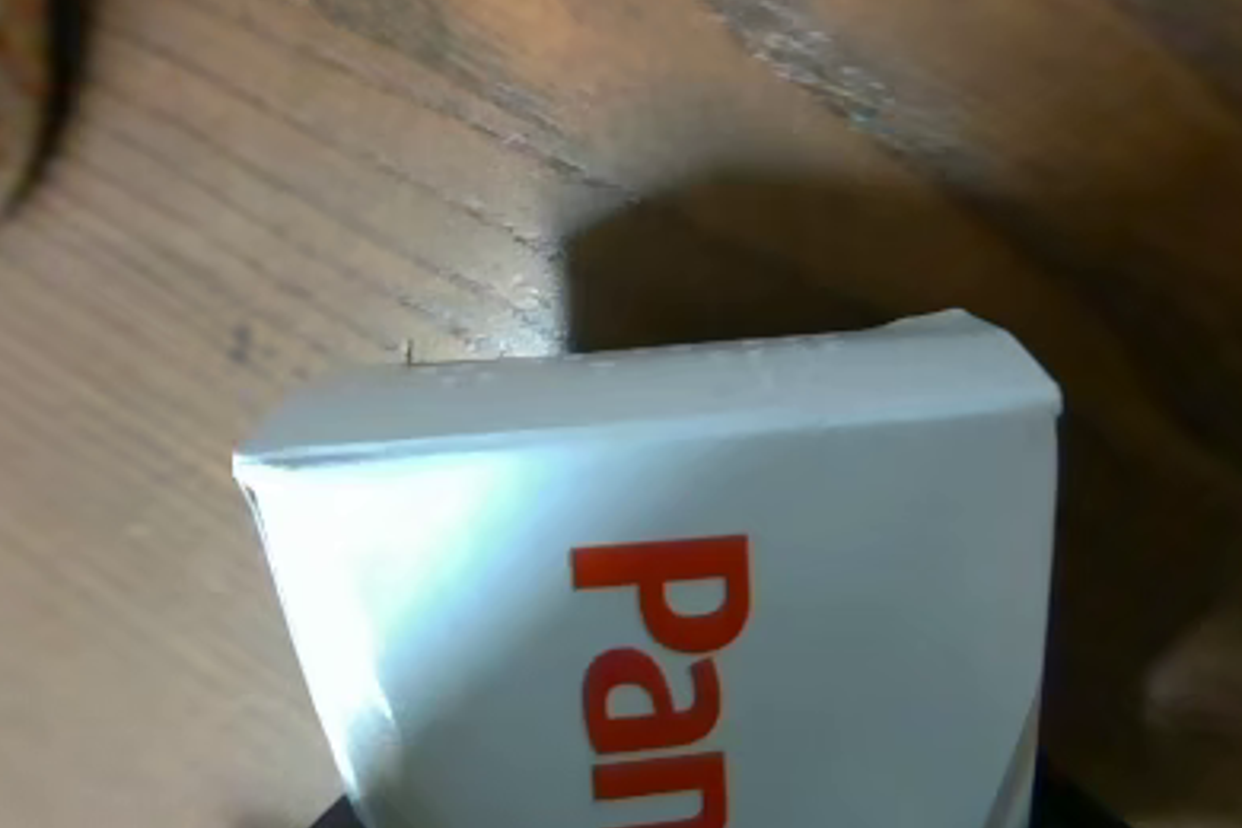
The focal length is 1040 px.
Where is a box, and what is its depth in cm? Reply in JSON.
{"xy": [667, 568], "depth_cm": 6.5}
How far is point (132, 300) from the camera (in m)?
0.12
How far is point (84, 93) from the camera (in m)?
0.11
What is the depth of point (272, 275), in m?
0.11
